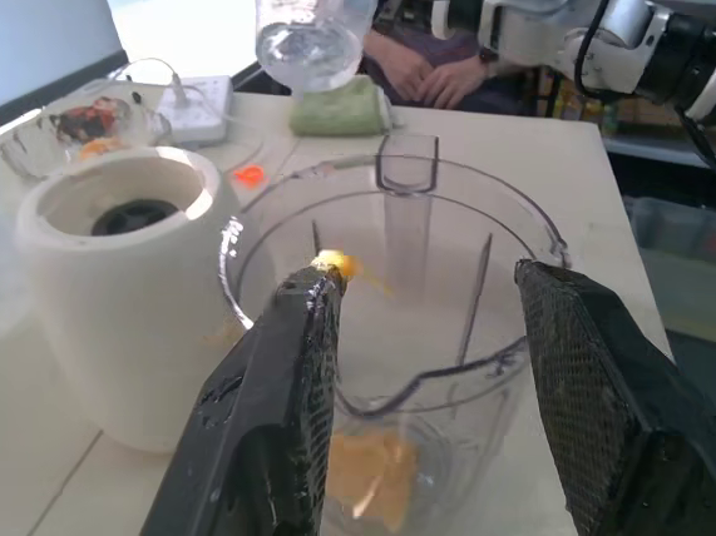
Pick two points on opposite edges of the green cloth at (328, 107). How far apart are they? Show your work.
True span ≈ 13.0 cm
Edge pixels: (292, 110), (387, 103)
Apparent span = √((387 - 292)² + (110 - 103)²) = 95 px
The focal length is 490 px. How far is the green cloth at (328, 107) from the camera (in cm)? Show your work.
Distance = focal length × true span / apparent span = 490 × 13.0 / 95 = 67.1 cm
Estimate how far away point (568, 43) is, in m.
0.335
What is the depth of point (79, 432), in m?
0.323
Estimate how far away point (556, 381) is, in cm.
8.1
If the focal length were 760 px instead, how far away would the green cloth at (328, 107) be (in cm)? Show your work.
Distance = focal length × true span / apparent span = 760 × 13.0 / 95 = 104.0 cm
